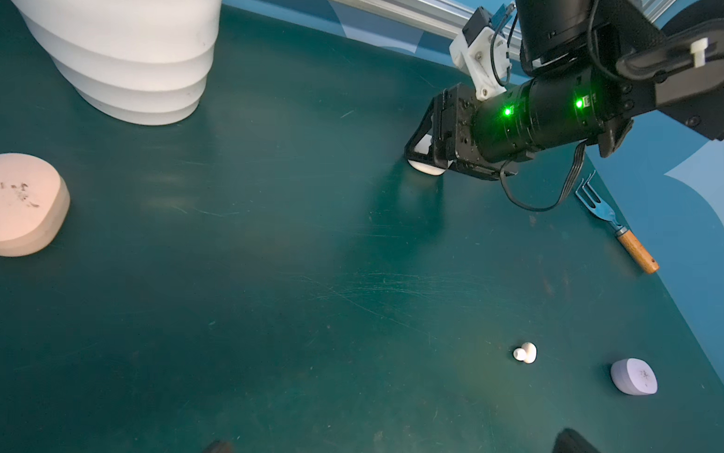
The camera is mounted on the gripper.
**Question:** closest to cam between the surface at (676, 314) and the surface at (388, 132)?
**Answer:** the surface at (388, 132)

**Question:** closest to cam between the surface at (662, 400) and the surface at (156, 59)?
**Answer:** the surface at (156, 59)

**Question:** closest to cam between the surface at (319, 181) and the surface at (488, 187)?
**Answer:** the surface at (319, 181)

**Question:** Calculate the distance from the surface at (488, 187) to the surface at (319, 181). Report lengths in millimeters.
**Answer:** 252 millimeters

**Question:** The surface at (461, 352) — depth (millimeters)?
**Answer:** 296 millimeters

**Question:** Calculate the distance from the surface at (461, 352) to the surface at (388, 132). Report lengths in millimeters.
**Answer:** 264 millimeters

